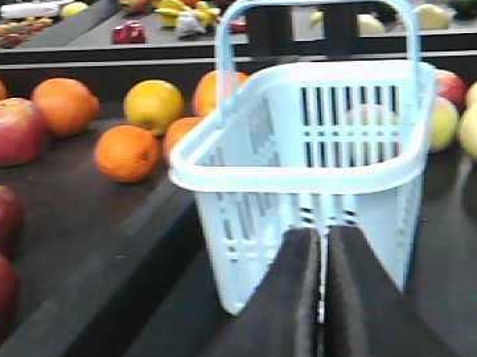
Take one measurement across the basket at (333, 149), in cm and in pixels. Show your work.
Actual span ≈ 20.2 cm
Edges: (171, 158), (428, 144)
Span in pixels = sqrt((428 - 171)^2 + (158 - 144)^2) = 257 px
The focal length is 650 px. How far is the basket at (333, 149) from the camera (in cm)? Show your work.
Distance = focal length * actual span / span in pixels = 650 * 20.2 / 257 = 51.1 cm
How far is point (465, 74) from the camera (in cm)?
99.6
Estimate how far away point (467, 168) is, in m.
0.793
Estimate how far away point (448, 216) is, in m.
0.692
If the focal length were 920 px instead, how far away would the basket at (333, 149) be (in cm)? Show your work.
Distance = focal length * actual span / span in pixels = 920 * 20.2 / 257 = 72.3 cm
